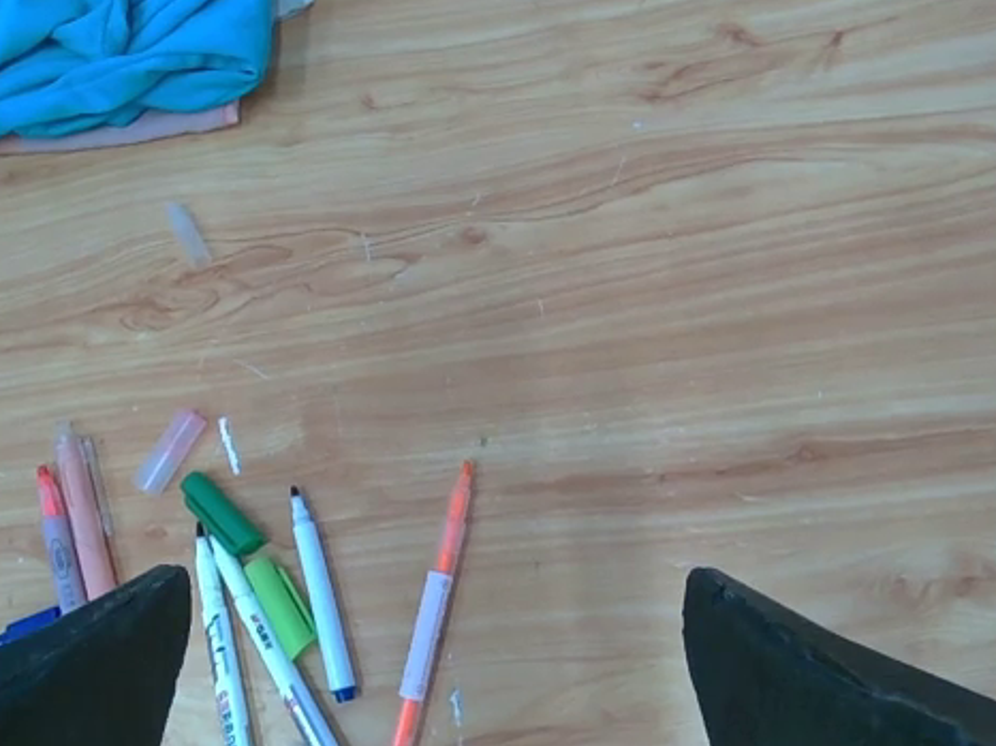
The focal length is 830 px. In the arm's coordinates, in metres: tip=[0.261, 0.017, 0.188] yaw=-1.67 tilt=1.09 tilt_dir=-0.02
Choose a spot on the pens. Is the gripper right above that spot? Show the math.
Pens: pixel (323, 599)
Going straight down, the gripper lands at: (490, 623)
Offset right in the picture ≈ -0.064 m
Offset up in the picture ≈ 0.010 m
Picture right, in the arm's axes = (cos(yaw), sin(yaw)) = (cos(-1.67), sin(-1.67)) = (-0.099, -0.995)
Picture up, in the arm's axes = (-sin(yaw), cos(yaw)) = (0.995, -0.099)
Move = offset right · picture right + offset up · picture up = -0.064 · (-0.099, -0.995) + 0.010 · (0.995, -0.099) = (0.016, 0.063) m
Goal = tip + move = (0.261, 0.017) + (0.016, 0.063) = (0.277, 0.080) m
Distance to move = √(0.016² + 0.063²) = 0.065 m
Lined up (within 0.02 m)? 0.065 ≥ 0.02, so no
